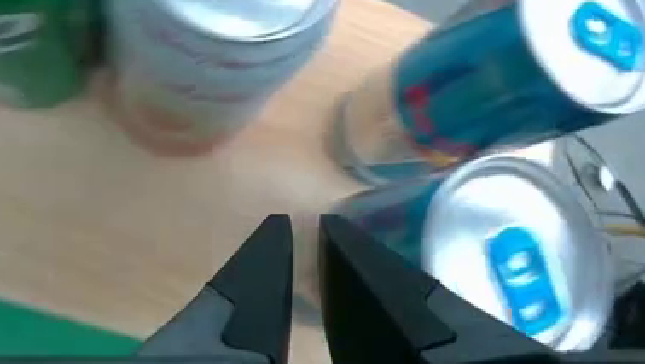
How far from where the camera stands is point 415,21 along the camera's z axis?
0.993ft

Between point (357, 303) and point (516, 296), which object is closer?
point (357, 303)

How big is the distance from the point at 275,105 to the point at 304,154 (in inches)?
1.08

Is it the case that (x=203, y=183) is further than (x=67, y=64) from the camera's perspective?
Yes

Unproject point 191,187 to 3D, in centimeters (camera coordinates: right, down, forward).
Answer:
(-5.8, 0.2, 24.3)

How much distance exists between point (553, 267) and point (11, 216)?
0.643 ft

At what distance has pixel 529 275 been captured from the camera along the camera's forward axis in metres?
0.154

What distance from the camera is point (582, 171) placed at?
166.7 centimetres

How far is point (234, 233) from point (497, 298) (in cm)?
12.8

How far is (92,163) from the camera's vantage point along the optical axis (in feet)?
0.749

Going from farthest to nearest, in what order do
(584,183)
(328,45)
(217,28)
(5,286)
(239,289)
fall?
(584,183) → (328,45) → (5,286) → (217,28) → (239,289)

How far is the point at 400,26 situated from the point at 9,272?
0.729 feet

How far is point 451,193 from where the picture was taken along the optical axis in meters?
0.156

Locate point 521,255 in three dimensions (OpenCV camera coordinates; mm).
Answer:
(52, 19, 155)

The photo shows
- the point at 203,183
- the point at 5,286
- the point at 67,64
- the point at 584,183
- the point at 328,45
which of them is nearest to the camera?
the point at 67,64

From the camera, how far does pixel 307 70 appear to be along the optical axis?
0.897 ft

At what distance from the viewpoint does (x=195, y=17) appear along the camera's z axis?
132 mm

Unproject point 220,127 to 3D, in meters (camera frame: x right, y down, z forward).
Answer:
(-0.035, -0.019, 0.189)

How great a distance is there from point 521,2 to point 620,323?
165.0 centimetres

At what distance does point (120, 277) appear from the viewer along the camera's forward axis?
0.227 m

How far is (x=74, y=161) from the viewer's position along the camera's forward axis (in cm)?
22.6

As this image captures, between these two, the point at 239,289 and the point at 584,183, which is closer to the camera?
the point at 239,289

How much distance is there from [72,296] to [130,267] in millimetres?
25
